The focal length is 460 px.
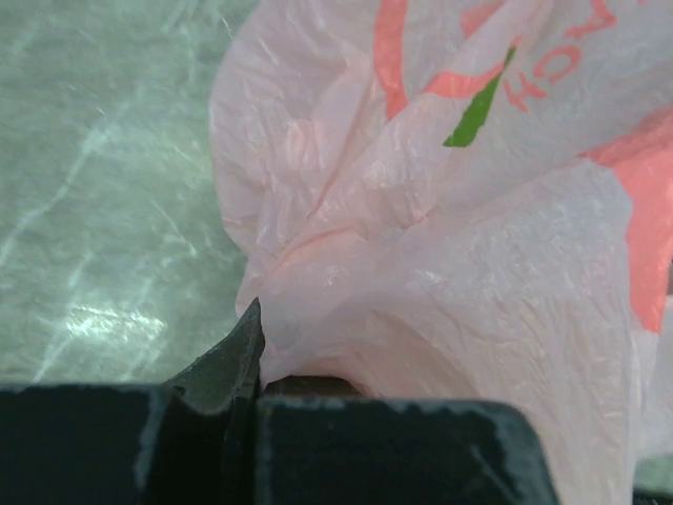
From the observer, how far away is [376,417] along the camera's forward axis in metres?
0.033

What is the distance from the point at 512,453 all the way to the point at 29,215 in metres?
0.316

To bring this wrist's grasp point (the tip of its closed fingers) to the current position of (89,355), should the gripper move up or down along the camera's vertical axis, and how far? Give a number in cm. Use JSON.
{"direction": "down", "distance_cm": 5.1}

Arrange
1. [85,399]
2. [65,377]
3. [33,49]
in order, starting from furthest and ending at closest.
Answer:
1. [65,377]
2. [33,49]
3. [85,399]

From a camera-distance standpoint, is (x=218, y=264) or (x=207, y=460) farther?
(x=218, y=264)

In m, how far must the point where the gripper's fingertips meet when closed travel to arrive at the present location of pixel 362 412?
0.117

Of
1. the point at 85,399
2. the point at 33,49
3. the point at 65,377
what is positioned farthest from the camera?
the point at 65,377

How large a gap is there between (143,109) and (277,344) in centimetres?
23.6

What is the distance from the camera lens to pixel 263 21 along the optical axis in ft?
0.910

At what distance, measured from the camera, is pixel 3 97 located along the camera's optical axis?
10.13 inches

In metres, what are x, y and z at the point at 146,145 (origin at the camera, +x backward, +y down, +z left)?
(-0.281, -0.069, 0.122)

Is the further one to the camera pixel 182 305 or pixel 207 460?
pixel 182 305

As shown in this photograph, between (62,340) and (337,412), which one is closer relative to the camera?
(337,412)

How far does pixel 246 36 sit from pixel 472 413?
11.54 inches

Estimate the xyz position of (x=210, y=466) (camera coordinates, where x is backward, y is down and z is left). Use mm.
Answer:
(-51, 25, 15)

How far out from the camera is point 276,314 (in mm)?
126

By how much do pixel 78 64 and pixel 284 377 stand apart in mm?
274

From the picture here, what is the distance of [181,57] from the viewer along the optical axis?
0.279m

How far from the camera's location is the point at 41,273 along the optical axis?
27.5 centimetres

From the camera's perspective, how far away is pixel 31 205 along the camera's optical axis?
269 millimetres

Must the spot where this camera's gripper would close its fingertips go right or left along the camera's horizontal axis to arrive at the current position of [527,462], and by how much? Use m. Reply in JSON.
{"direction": "right", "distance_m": 0.034}

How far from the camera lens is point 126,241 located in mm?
285

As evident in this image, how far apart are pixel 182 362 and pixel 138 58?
7.91 inches

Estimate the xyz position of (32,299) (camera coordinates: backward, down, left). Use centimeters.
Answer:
(-27.6, 3.0, 19.8)

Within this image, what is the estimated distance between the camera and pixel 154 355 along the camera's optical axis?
0.299 metres

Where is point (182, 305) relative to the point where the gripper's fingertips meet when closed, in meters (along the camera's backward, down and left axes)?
(-0.152, 0.018, 0.084)
